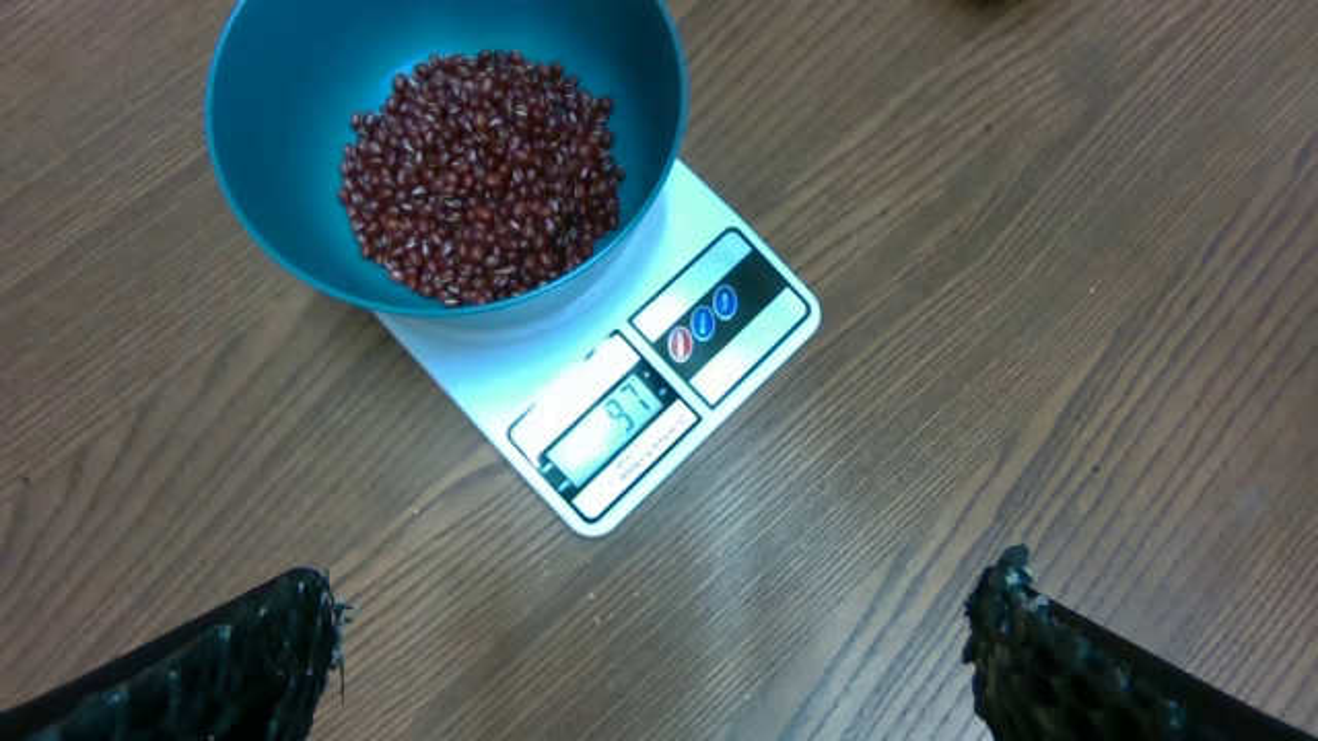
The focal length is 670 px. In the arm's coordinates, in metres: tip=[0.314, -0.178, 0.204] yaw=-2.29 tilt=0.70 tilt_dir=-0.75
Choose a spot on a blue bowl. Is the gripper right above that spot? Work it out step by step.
Blue bowl: at (314, 54)
Going straight down, the gripper lands at: (647, 559)
Error right in the picture: about -0.138 m
Error up in the picture: about 0.198 m
Picture right, in the arm's axes = (cos(yaw), sin(yaw)) = (cos(-2.29), sin(-2.29)) = (-0.659, -0.752)
Picture up, in the arm's axes = (-sin(yaw), cos(yaw)) = (0.752, -0.659)
Move = error right * picture right + error up * picture up = -0.138 * (-0.659, -0.752) + 0.198 * (0.752, -0.659) = (0.240, -0.027) m
Goal = tip + move = (0.314, -0.178) + (0.240, -0.027) = (0.554, -0.205) m
Length of the move = sqrt(0.240^2 + (-0.027)^2) = 0.242 m
Lined up (within 0.02 m)? 0.242 >= 0.02, so no
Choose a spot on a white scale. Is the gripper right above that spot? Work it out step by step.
White scale: at (602, 387)
Going straight down, the gripper lands at: (647, 559)
Error right in the picture: about -0.021 m
Error up in the picture: about 0.074 m
Picture right, in the arm's axes = (cos(yaw), sin(yaw)) = (cos(-2.29), sin(-2.29)) = (-0.659, -0.752)
Picture up, in the arm's axes = (-sin(yaw), cos(yaw)) = (0.752, -0.659)
Move = error right * picture right + error up * picture up = -0.021 * (-0.659, -0.752) + 0.074 * (0.752, -0.659) = (0.069, -0.033) m
Goal = tip + move = (0.314, -0.178) + (0.069, -0.033) = (0.383, -0.211) m
Length of the move = sqrt(0.069^2 + (-0.033)^2) = 0.076 m
Lined up (within 0.02 m)? 0.076 >= 0.02, so no
